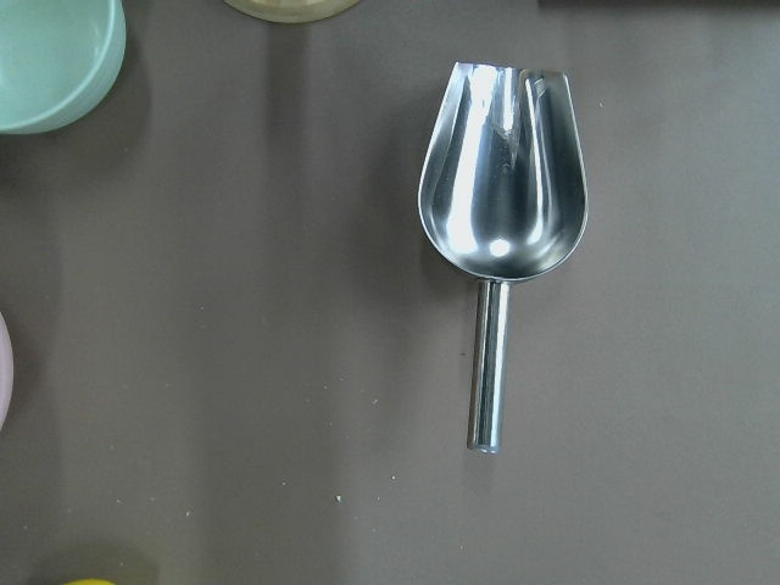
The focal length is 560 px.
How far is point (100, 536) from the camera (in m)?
0.36
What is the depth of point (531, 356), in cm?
35.8
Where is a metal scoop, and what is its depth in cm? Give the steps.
Pixel: (502, 201)
Edges: (478, 450), (516, 68)
Apparent size = sqrt((516 - 478)^2 + (450 - 68)^2) = 384 px
True size: about 23.3 cm
Depth = focal length * true size / apparent size = 560 * 23.3 / 384 = 34.0 cm
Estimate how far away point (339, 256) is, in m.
0.36
